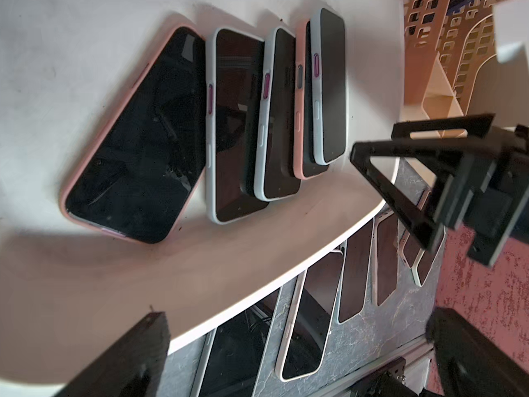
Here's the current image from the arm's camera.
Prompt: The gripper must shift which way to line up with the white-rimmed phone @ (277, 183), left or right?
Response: left

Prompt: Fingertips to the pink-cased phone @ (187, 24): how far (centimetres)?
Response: 20.9

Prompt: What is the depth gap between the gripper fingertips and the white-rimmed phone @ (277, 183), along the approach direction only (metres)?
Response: 0.171

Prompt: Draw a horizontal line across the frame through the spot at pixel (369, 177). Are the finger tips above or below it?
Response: below

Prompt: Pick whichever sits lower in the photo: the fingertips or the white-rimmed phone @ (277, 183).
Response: the fingertips

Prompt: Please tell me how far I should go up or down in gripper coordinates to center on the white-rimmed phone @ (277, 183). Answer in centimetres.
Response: down 4.7

